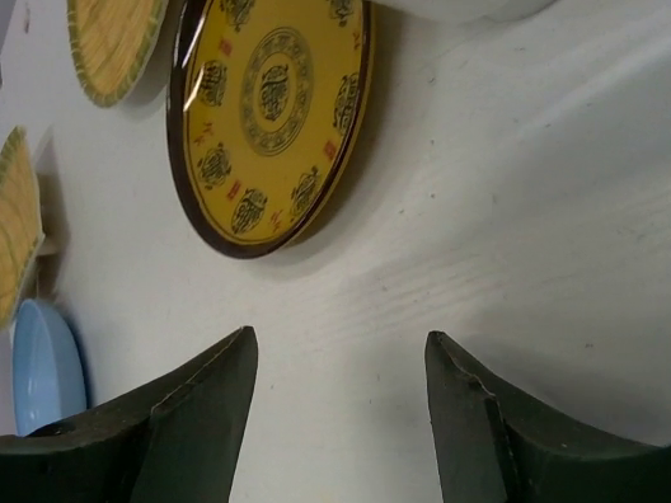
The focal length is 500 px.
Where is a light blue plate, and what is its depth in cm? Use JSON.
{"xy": [43, 390], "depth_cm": 51.8}
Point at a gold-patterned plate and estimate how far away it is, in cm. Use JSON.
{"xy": [12, 215], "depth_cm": 55.9}
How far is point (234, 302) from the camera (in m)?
0.254
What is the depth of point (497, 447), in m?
0.075
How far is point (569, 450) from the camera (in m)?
0.065
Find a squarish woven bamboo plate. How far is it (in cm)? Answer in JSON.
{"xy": [116, 14], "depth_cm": 33.3}
